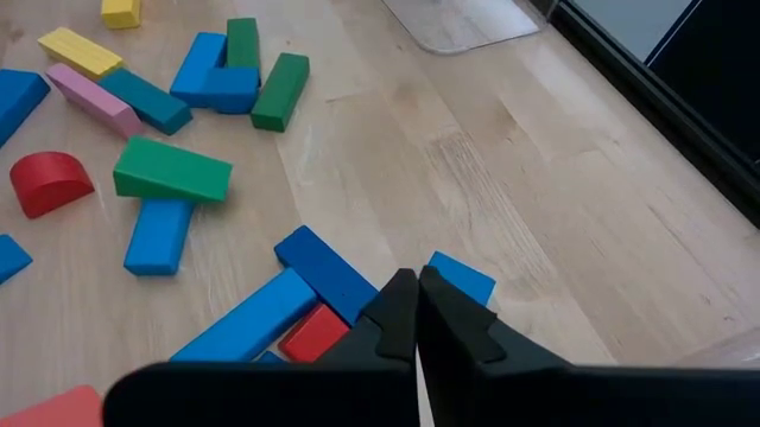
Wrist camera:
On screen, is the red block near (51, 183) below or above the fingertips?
In the image, the red block near (51, 183) is above the fingertips.
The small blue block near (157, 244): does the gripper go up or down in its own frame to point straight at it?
It's down in the gripper's frame.
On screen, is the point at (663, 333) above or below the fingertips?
The point at (663, 333) appears below the fingertips in the picture.
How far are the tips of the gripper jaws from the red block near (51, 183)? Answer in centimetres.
It measures 24.5 cm.
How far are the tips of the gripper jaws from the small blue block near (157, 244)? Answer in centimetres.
It measures 17.7 cm.
